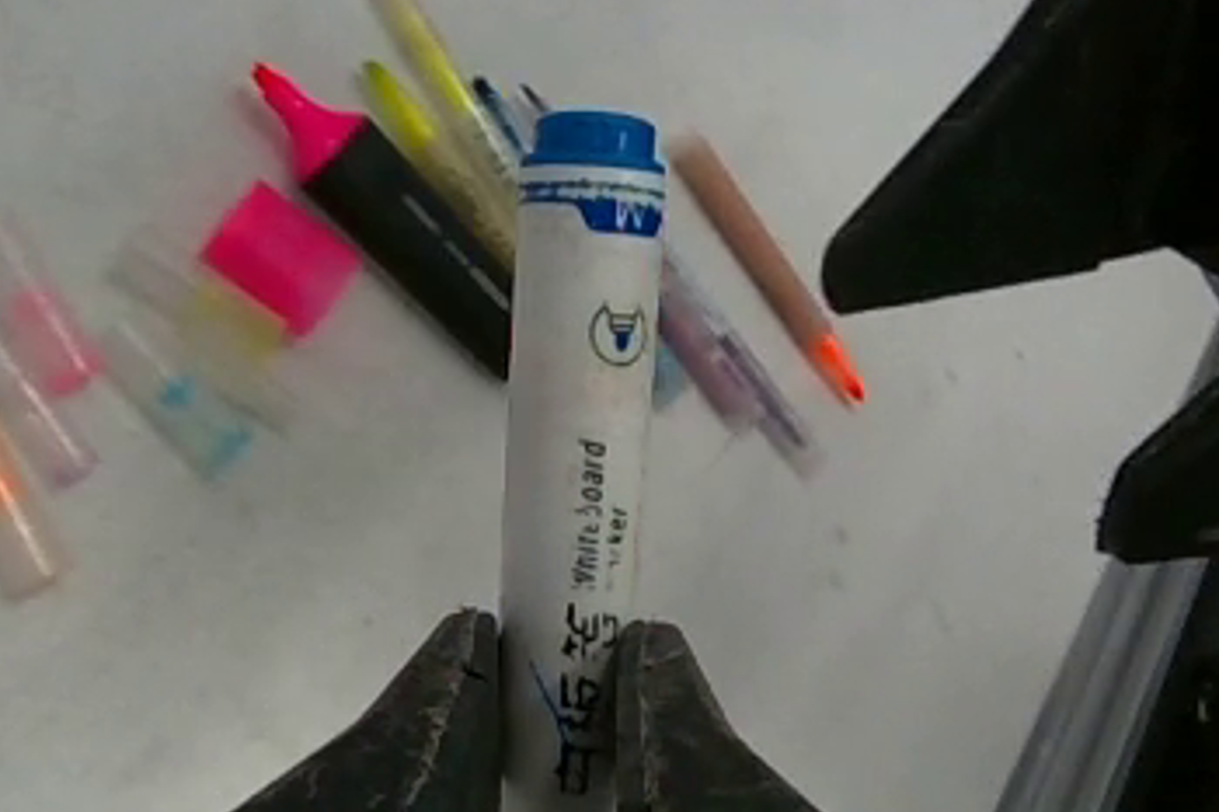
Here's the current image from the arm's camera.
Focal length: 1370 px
Operator: Determine the distance from the blue cap at pixel (576, 137) to the pink cap at pixel (273, 252).
Robot: 7.6 inches.
Operator: Test: the pink cap at pixel (273, 252) width greater than 0.7 inches?
Robot: Yes.
Operator: How far away from the viewer does the pink cap at pixel (273, 252) sit?
Robot: 12.4 inches.
Operator: depth of the blue cap at pixel (576, 137)
Robot: 5.4 inches.
